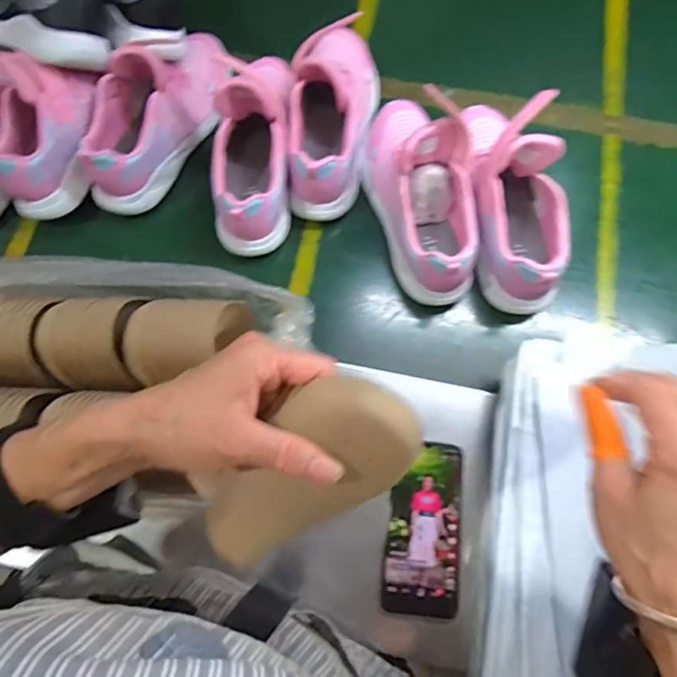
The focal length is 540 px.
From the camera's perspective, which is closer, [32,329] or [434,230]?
[32,329]

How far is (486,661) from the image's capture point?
48.3 centimetres

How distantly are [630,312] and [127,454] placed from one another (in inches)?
22.73

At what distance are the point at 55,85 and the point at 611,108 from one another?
26.94 inches

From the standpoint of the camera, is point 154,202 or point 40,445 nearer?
point 40,445

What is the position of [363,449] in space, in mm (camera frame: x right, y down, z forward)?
(13, 57, 283)

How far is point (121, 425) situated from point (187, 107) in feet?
1.708

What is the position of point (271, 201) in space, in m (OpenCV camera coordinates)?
(-0.073, -0.150, 0.582)

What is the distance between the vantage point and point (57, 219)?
632 mm

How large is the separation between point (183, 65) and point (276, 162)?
0.624ft

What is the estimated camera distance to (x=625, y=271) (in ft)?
2.134

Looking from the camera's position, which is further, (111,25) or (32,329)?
(111,25)

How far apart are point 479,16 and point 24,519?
0.961m

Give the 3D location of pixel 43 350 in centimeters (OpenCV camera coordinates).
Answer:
(-24.2, 1.0, 43.8)

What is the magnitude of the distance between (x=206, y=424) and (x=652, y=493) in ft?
0.745

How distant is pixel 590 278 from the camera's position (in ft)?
2.171

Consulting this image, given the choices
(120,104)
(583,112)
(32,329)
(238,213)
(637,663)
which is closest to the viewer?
(637,663)

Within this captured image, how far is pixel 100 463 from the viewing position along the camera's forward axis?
29.2cm

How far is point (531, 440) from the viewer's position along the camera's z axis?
0.519 meters

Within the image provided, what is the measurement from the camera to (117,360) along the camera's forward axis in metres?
0.460

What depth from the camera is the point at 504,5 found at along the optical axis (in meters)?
0.882

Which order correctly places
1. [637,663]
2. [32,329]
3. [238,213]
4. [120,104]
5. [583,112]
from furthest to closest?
[583,112] > [120,104] > [238,213] > [32,329] > [637,663]

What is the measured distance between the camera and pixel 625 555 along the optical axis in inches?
11.01
